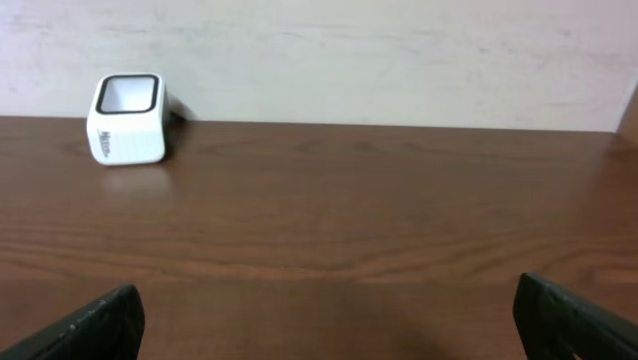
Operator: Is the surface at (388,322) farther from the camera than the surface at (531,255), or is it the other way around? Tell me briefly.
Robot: That's the surface at (531,255).
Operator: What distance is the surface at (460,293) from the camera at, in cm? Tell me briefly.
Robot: The depth is 30.9 cm.
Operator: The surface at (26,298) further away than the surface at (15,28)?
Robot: no
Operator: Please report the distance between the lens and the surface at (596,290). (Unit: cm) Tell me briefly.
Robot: 31.6 cm from the camera.
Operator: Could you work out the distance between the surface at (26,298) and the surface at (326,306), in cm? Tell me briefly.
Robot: About 24.0 cm.
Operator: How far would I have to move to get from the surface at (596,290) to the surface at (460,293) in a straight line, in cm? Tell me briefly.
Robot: 12.3 cm
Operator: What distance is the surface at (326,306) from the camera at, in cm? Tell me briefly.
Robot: 29.5 cm or so.
